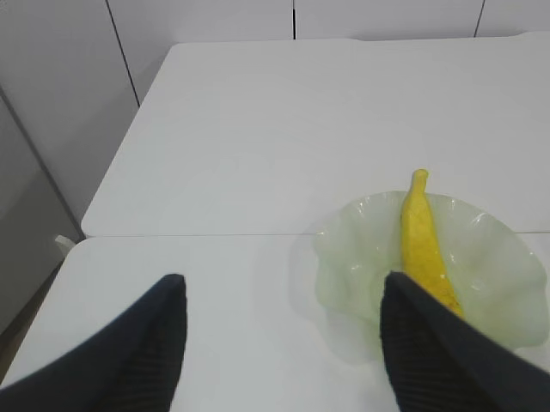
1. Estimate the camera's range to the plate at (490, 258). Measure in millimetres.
Around 444 millimetres.
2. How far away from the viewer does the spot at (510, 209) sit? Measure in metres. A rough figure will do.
The spot at (510, 209) sits about 0.54 metres away.
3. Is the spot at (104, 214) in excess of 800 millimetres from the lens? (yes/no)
No
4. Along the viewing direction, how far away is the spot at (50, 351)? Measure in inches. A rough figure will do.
It's 17 inches away.
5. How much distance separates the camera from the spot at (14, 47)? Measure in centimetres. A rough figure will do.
Its depth is about 100 centimetres.
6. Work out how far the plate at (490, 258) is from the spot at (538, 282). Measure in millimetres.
Approximately 58 millimetres.
